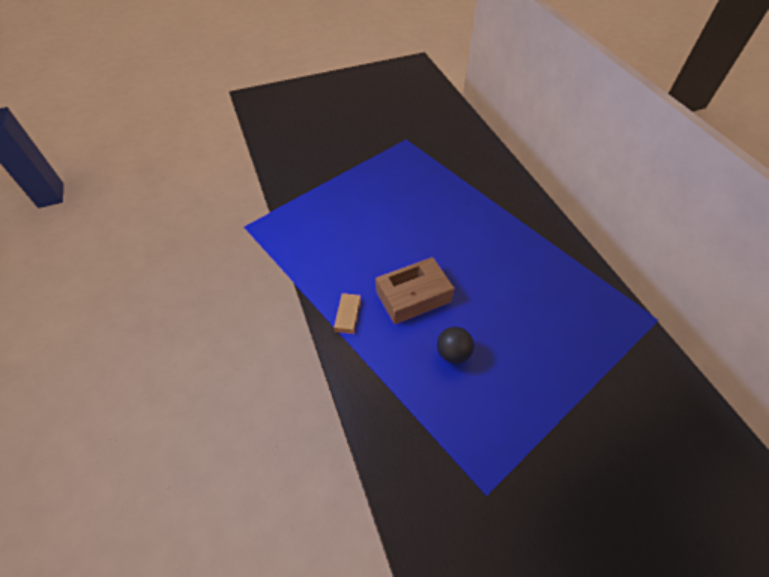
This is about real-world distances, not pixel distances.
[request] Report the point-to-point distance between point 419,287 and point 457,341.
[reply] around 0.121 meters
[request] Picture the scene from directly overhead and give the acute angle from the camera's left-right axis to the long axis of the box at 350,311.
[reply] around 82 degrees
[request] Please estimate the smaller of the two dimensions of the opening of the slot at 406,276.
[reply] around 0.022 meters
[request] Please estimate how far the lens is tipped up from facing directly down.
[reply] around 36 degrees
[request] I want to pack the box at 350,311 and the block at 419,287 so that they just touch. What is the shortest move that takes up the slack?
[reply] around 0.031 meters
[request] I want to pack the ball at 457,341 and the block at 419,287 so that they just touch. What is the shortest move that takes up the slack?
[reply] around 0.059 meters
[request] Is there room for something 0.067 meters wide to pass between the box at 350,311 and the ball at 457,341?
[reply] yes
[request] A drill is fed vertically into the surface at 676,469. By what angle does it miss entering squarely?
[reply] around 0 degrees
